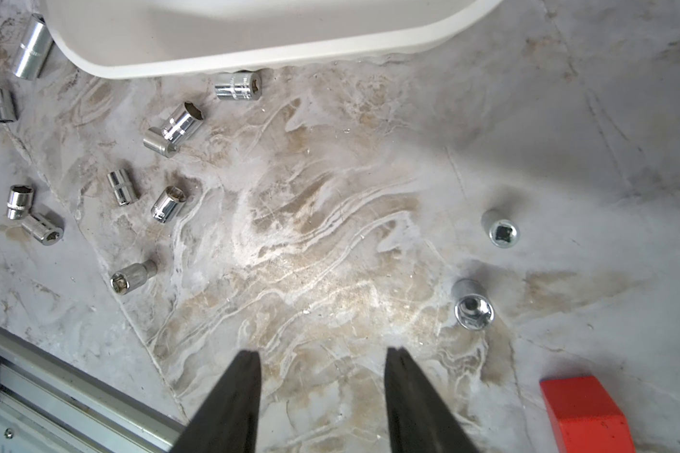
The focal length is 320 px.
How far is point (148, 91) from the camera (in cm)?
23.9
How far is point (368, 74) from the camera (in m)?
0.194
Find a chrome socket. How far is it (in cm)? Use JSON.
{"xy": [130, 278], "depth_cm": 23.1}
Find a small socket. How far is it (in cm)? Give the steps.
Position in the image: (20, 192)
Opposite edges: (16, 219), (23, 185)
Apparent span = √((23 - 16)² + (219 - 185)²) = 35 px
Actual span ≈ 2.9 cm
Distance = focal length · actual span / apparent span = 320 · 2.9 / 35 = 26.5 cm
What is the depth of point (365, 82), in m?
0.195
